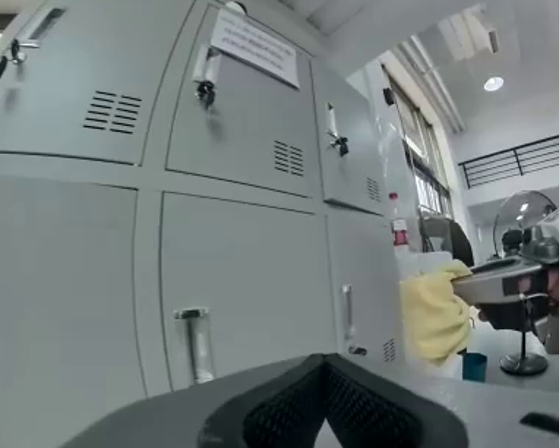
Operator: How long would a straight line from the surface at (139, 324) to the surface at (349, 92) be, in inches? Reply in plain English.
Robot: Going straight from the surface at (139, 324) to the surface at (349, 92) covers 30 inches.
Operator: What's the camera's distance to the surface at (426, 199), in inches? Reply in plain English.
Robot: The camera is separated from the surface at (426, 199) by 123 inches.
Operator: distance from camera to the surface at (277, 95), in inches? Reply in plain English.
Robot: The surface at (277, 95) has a depth from the camera of 17 inches.
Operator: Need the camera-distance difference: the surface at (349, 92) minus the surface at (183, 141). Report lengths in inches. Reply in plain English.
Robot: The surface at (349, 92) is farther from the camera than the surface at (183, 141) by 13 inches.
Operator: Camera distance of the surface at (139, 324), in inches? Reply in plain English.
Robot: From where the picture was taken, the surface at (139, 324) is about 9 inches away.
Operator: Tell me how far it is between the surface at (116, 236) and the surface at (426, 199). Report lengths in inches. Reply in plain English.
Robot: The segment joining the surface at (116, 236) and the surface at (426, 199) has a length of 153 inches.
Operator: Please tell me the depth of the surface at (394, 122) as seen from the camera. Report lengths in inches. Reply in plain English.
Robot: Relative to the camera, the surface at (394, 122) sits at a depth of 82 inches.
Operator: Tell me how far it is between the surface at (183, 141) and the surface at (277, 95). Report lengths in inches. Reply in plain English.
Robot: The distance of the surface at (183, 141) from the surface at (277, 95) is about 9 inches.
